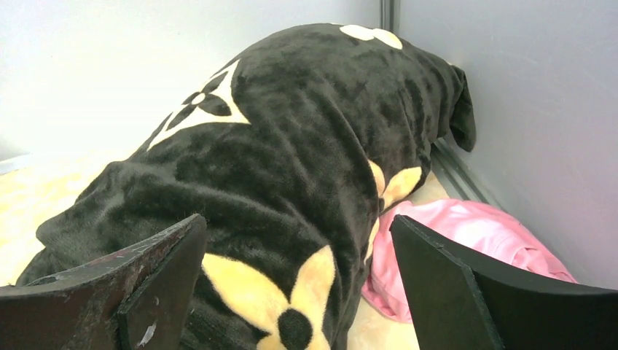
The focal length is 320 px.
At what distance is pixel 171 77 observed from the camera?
657mm

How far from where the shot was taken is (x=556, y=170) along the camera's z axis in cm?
34.3

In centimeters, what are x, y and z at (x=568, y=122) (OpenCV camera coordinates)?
(26.1, -5.5, 31.4)

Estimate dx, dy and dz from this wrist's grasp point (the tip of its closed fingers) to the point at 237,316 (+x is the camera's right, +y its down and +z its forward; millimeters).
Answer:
(-48, 81, 81)

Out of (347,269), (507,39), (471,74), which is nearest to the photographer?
(347,269)

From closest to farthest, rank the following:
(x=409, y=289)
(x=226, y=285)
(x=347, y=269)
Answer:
(x=409, y=289)
(x=226, y=285)
(x=347, y=269)

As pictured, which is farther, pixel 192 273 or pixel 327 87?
pixel 327 87

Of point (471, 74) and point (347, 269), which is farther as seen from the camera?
point (471, 74)

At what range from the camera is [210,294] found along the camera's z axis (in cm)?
23.3

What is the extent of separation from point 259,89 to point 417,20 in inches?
14.74

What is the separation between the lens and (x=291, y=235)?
0.265m

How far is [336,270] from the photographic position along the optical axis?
28.5 cm

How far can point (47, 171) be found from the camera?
0.652m

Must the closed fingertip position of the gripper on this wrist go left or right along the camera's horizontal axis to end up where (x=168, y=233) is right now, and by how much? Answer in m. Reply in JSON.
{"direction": "left", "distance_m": 0.047}

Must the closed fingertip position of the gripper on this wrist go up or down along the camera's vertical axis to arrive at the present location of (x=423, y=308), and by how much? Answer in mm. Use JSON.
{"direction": "down", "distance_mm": 27}

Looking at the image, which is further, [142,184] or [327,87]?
[327,87]

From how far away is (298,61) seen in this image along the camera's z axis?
1.168 feet

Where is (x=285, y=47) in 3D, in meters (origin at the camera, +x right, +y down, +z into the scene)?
(-0.029, -0.156, 0.380)

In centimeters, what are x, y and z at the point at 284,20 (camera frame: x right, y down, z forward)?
(-4.9, -31.2, 62.7)

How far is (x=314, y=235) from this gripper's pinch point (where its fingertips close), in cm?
13.1

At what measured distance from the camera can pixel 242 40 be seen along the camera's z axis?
63.6 centimetres

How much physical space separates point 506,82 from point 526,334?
1.326ft

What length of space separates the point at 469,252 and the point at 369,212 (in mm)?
242

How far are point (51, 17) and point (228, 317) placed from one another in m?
0.625

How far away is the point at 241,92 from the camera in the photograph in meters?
0.334

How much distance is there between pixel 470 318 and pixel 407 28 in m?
0.629

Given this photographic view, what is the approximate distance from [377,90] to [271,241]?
217 mm
